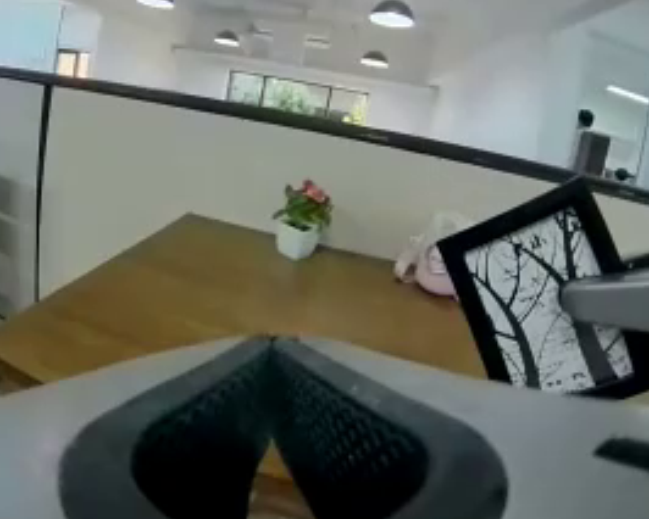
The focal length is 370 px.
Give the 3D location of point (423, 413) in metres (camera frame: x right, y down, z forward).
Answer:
(0.021, 0.033, 0.079)

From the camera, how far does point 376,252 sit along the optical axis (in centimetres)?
86.3

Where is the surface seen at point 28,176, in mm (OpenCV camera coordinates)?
(-871, -201, 853)

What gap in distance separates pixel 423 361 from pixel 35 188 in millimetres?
1083

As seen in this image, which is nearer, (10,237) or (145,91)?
(145,91)

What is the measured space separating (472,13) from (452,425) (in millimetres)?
4940

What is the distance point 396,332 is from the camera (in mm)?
588

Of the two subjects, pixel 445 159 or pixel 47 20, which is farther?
pixel 47 20

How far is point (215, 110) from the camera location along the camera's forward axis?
766 millimetres

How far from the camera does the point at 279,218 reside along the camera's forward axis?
0.736 m

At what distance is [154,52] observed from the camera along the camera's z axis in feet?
14.796

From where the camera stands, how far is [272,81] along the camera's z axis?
516.0 centimetres

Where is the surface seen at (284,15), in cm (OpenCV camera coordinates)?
(-52.2, -367.6, 472.2)

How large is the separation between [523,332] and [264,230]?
680 mm

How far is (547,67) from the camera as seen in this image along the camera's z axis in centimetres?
273.1

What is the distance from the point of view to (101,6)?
11.530ft

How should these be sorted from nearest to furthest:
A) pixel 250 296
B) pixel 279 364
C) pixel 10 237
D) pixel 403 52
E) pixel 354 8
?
pixel 279 364
pixel 250 296
pixel 10 237
pixel 354 8
pixel 403 52

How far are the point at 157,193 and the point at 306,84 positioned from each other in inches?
197.51

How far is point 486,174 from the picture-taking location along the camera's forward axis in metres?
0.787

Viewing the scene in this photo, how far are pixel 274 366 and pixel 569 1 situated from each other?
3.521 meters

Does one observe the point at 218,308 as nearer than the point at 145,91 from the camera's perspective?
Yes

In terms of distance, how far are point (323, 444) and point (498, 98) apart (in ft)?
13.761

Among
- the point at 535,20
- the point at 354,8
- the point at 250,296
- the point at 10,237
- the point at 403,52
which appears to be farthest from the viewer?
the point at 403,52
